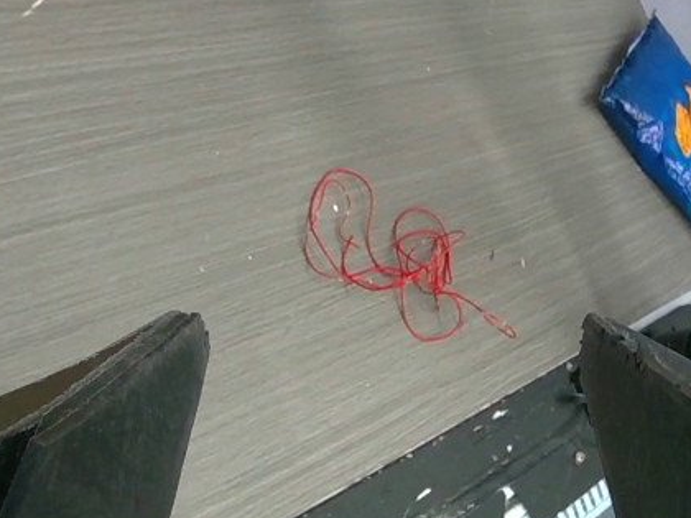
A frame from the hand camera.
<question>What's the spatial distance between the bare table near (127, 132) and pixel (431, 73)?</question>
<answer>~27.1cm</answer>
<question>What's the spatial distance between pixel (313, 347) and pixel (311, 321)?</question>
<answer>~1.9cm</answer>
<question>What's the spatial distance between pixel (543, 257) and pixel (556, 434)?</question>
<answer>~15.8cm</answer>
